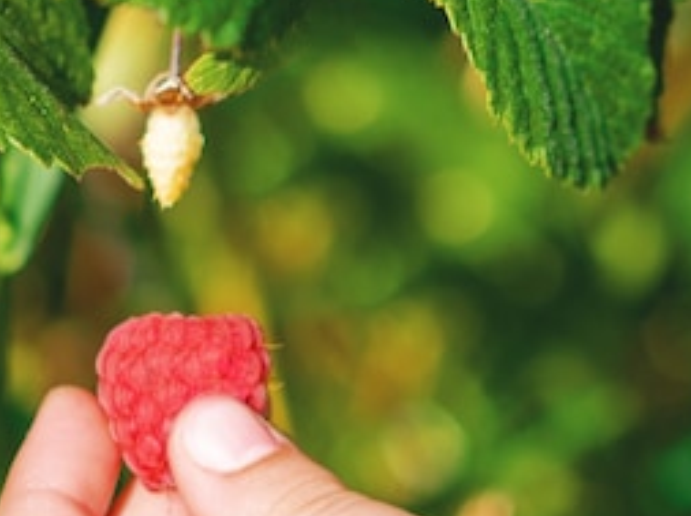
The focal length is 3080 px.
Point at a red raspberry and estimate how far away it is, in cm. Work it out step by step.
Pixel: (176, 378)
Endpoints: (110, 424), (258, 323)
Apparent size = √((258 - 110)² + (424 - 323)²) = 179 px
True size ≈ 2.0 cm
Distance from the camera = focal length × true size / apparent size = 3080 × 2.0 / 179 = 34.4 cm
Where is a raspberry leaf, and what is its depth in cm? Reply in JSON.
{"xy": [536, 1], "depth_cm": 32.9}
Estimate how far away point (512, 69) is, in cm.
32.2
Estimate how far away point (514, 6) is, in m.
0.326
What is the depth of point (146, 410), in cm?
33.8
